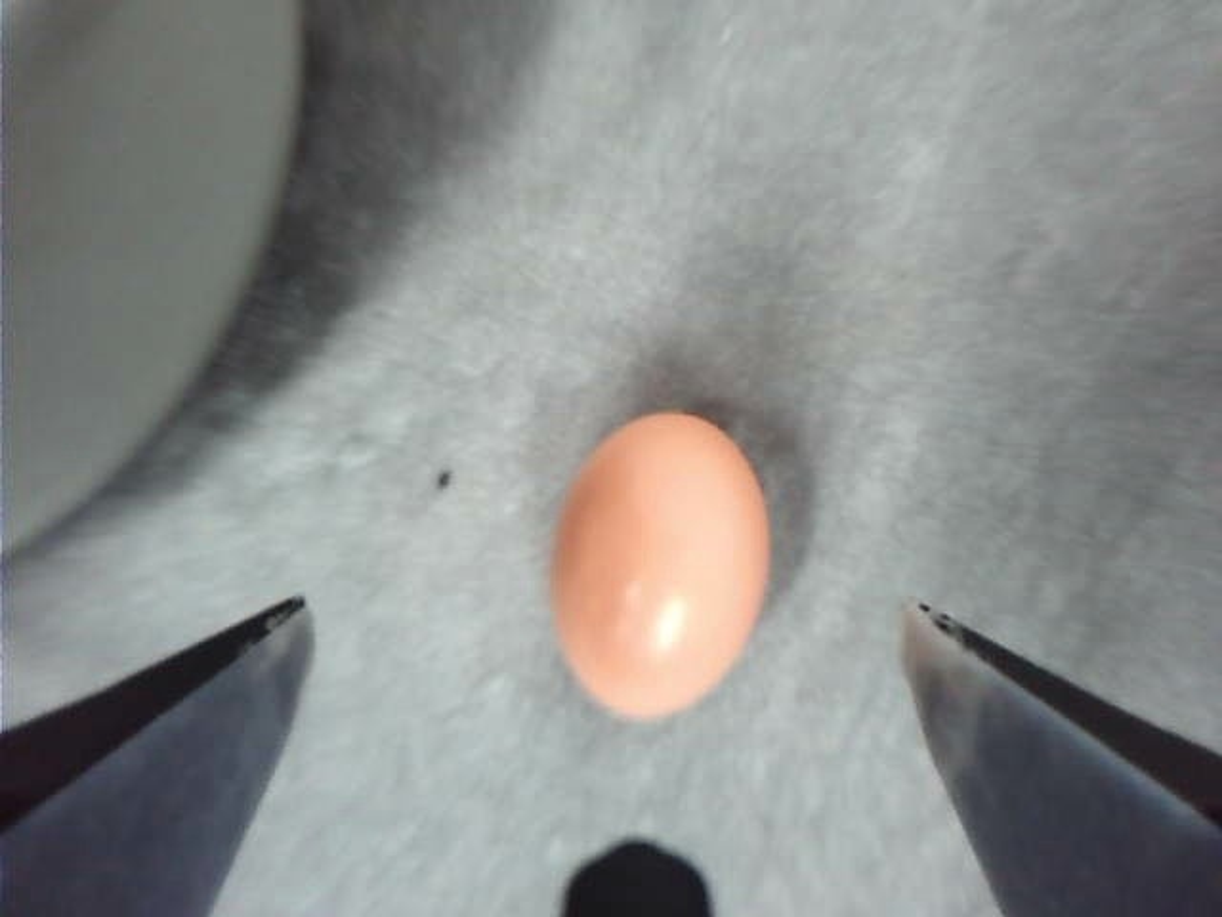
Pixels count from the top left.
Q1. Please work out how wide the egg located at x=659, y=562 is. Roughly is fine.
A1. About 41 mm.

